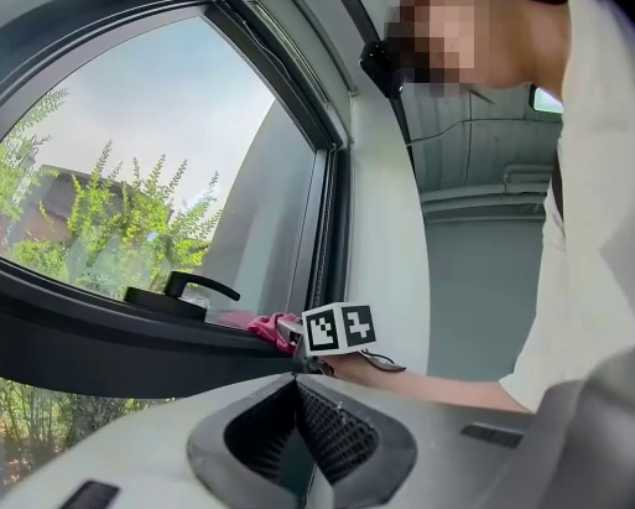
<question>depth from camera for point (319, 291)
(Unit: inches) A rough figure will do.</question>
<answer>19 in</answer>
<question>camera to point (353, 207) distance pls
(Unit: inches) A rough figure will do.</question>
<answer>25 in</answer>
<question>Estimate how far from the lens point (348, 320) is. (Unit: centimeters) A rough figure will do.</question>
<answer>22 cm</answer>
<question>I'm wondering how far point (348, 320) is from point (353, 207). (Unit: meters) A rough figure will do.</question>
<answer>0.49 m</answer>
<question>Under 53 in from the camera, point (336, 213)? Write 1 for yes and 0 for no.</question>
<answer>1</answer>
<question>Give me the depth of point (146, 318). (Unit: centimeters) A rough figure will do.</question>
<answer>14 cm</answer>
